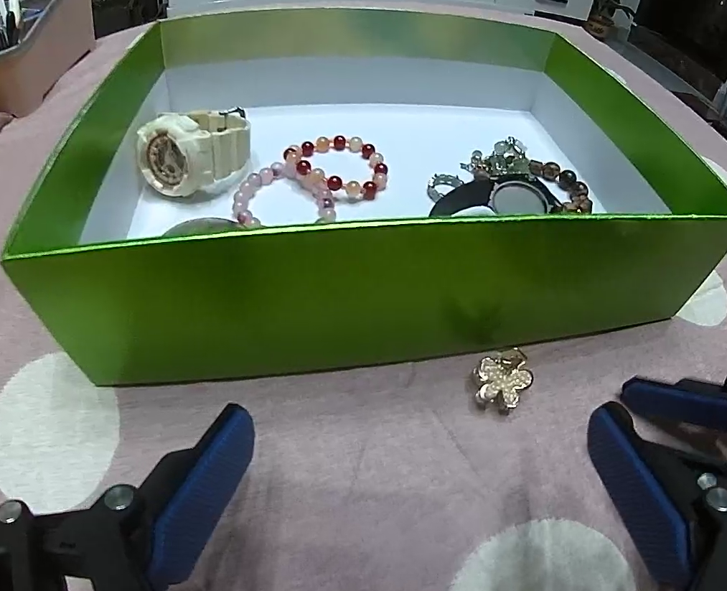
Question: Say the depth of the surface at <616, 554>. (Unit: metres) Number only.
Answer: 0.119

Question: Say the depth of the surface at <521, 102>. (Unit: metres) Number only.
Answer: 0.298

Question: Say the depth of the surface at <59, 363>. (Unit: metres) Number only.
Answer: 0.154

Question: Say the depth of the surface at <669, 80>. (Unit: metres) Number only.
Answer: 1.788

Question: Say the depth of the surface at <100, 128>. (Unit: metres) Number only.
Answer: 0.159

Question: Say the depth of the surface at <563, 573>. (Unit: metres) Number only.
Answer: 0.117

